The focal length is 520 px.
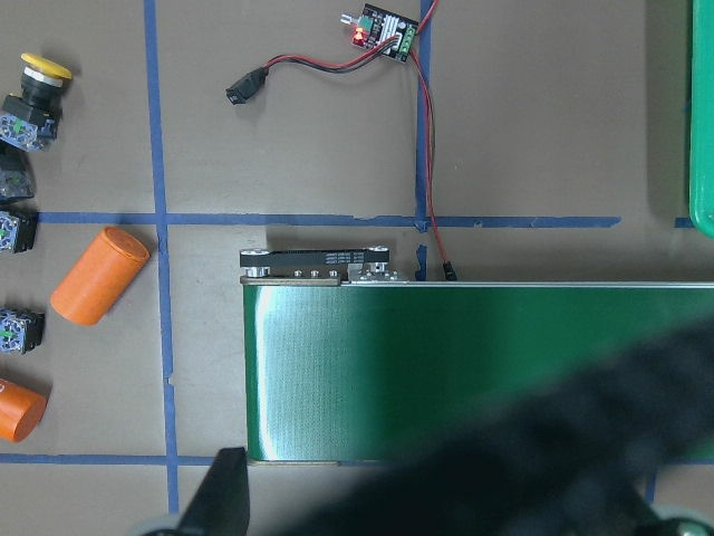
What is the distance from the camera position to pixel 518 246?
484 millimetres

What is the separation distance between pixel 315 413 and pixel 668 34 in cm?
45.4

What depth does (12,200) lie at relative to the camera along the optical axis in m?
0.465

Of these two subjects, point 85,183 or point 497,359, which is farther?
point 85,183

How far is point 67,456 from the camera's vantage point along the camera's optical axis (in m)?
0.515

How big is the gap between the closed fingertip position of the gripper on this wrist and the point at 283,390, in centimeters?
28.2

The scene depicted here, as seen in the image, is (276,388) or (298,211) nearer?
(276,388)

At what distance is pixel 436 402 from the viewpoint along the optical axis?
42.9 centimetres

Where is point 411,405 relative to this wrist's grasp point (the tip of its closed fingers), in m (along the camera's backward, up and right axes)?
(-0.269, -0.055, 0.030)

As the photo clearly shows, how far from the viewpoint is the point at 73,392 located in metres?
0.506

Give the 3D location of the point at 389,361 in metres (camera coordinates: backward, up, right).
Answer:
(-0.424, -0.075, 0.024)

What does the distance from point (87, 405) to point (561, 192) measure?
0.499 m

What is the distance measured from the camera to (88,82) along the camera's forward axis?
1.521 feet

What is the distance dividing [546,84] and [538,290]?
7.50 inches

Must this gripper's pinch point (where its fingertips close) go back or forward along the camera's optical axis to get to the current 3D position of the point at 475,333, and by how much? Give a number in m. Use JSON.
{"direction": "forward", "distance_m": 0.260}

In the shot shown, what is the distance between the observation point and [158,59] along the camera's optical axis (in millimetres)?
459

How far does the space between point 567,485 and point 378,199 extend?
36.0 centimetres

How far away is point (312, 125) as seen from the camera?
0.467m

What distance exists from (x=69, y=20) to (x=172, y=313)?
0.276 meters

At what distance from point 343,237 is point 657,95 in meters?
0.311

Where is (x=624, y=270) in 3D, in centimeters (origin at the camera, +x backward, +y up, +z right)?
(-48.8, -0.1, 24.9)

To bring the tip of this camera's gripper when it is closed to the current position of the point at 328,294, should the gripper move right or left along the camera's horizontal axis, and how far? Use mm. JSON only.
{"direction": "left", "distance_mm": 38}

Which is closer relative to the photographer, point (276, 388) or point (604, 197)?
point (276, 388)

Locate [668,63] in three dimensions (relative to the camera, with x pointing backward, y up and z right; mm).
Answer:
(-461, 185, 276)

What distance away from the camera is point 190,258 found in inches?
19.14
